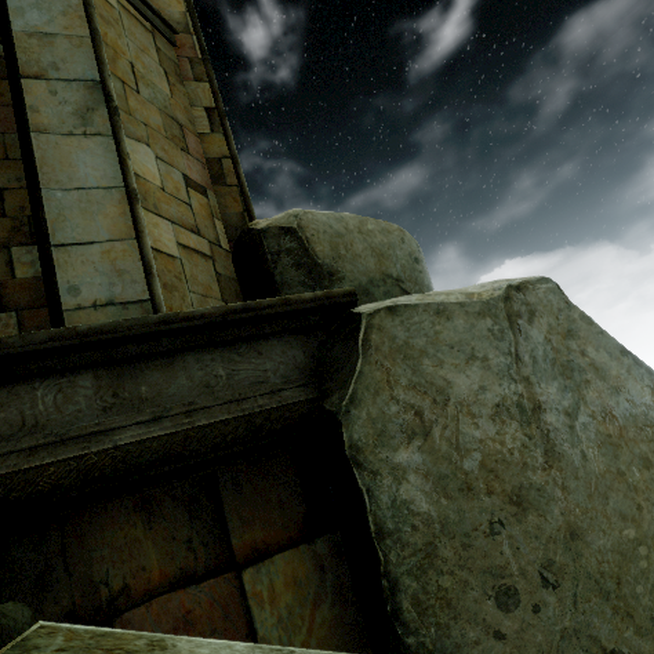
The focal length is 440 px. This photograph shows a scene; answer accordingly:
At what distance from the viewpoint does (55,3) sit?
15.5 ft

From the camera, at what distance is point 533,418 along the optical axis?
129 inches

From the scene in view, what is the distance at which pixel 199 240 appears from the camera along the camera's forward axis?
513 centimetres

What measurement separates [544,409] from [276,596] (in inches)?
97.6

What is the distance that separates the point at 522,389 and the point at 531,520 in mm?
975

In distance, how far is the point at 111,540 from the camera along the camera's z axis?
2.96 meters

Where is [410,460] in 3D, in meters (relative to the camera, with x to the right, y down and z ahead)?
(0.62, 0.98, 3.11)

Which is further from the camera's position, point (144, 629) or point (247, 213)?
point (247, 213)

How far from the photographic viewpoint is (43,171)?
400 cm

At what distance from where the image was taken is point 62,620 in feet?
8.94

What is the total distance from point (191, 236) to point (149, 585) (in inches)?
135

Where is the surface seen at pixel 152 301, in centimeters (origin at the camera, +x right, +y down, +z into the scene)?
(-142, -19, 379)

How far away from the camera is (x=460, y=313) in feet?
11.6

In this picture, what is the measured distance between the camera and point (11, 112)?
4.74 meters

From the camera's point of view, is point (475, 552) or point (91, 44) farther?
point (91, 44)

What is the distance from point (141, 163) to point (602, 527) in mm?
5337

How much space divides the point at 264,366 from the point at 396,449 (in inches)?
52.6

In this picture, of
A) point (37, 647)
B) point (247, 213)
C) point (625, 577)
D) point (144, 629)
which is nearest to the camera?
point (37, 647)

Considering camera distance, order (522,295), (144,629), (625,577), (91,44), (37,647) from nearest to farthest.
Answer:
(37,647)
(144,629)
(625,577)
(522,295)
(91,44)

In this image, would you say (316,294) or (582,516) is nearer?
(582,516)

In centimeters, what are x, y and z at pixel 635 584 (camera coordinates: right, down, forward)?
(231, 192, 299)

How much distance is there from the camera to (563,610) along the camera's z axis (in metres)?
2.79

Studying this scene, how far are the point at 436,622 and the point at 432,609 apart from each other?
0.28ft
